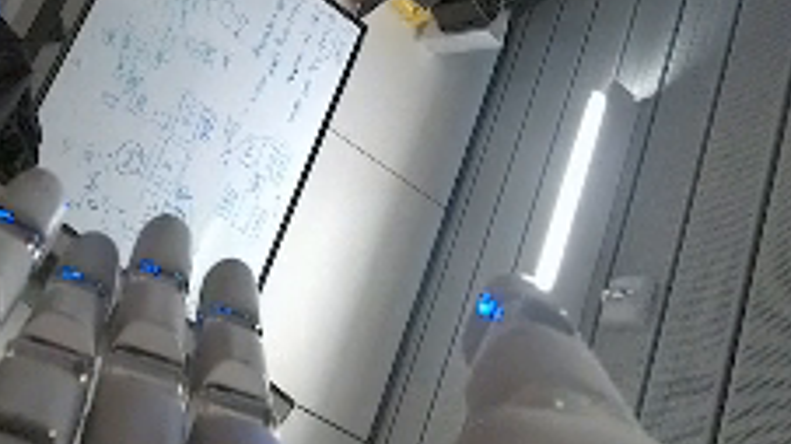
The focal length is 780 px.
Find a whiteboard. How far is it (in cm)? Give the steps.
Location: (187, 103)
Endpoints: (77, 32), (312, 149)
Span in the image = sqrt((312 - 77)**2 + (149 - 32)**2) = 263 px
Actual span ~ 74.4 cm
Depth = focal length * actual span / span in the image = 780 * 74.4 / 263 = 220.7 cm
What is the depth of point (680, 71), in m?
2.20
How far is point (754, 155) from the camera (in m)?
1.87
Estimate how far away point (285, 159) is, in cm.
235.2
